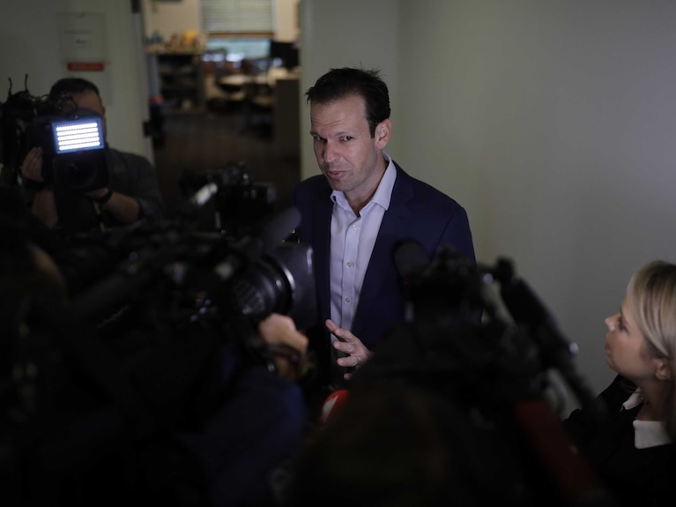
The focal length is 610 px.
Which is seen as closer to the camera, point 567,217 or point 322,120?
point 322,120

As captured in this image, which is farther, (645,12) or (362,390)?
(645,12)

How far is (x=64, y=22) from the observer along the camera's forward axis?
3337mm

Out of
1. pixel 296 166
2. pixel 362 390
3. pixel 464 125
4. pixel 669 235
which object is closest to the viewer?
pixel 362 390

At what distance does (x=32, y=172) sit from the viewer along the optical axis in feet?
6.44

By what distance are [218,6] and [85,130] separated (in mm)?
11012

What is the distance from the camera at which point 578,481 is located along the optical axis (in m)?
0.50

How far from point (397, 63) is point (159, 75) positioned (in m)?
8.24

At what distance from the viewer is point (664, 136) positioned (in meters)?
1.57

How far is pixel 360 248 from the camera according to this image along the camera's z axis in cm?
163

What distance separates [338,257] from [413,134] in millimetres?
2071

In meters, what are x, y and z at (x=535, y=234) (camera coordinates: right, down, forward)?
(0.73, -0.07, 2.26)

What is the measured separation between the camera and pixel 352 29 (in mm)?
3698

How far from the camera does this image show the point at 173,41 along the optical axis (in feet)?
36.8

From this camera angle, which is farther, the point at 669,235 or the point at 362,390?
the point at 669,235

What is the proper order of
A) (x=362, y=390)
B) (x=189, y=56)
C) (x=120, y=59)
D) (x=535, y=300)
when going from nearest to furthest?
(x=362, y=390) → (x=535, y=300) → (x=120, y=59) → (x=189, y=56)

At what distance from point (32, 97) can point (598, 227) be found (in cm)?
189

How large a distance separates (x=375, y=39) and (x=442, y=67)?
809 mm

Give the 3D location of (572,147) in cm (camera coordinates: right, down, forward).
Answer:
(76, -34, 198)

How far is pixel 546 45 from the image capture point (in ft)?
6.93

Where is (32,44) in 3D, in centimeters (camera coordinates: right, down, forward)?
(-164, -112, 332)

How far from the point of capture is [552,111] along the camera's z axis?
2092 millimetres

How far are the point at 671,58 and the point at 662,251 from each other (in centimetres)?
49
